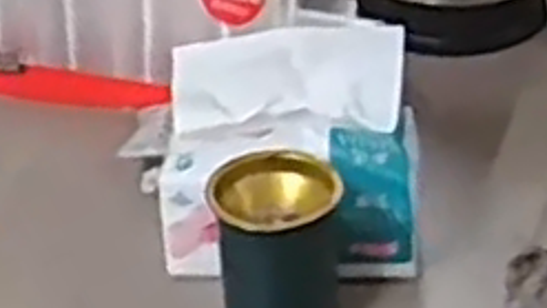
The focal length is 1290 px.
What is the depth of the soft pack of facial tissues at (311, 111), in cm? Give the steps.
Endpoints: (342, 16), (344, 277)
True span: about 16.7 cm
Span in the image = sqrt((344 - 342)^2 + (277 - 16)^2) = 261 px
Depth = focal length * true span / span in the image = 1290 * 16.7 / 261 = 82.5 cm
